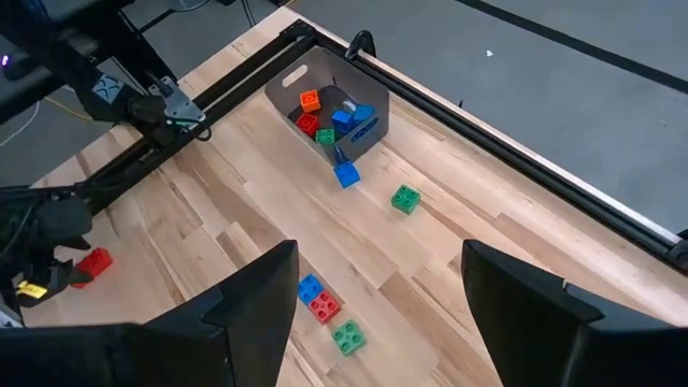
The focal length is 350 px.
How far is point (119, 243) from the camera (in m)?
0.60
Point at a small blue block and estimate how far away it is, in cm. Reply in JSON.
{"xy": [312, 288], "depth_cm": 48.3}
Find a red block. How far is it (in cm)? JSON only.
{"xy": [324, 305], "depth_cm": 47.1}
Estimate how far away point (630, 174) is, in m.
1.35
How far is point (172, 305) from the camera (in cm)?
52.9
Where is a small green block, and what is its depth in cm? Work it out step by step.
Position in the image: (349, 339)
Opposite edges: (341, 326), (356, 349)
Size in the image = √((356 − 341)² + (349 − 326)²) = 27 px
Real size ≈ 3.4 cm
Distance from the camera = focal length × real size ÷ size in the image = 350 × 3.4 ÷ 27 = 44.1 cm
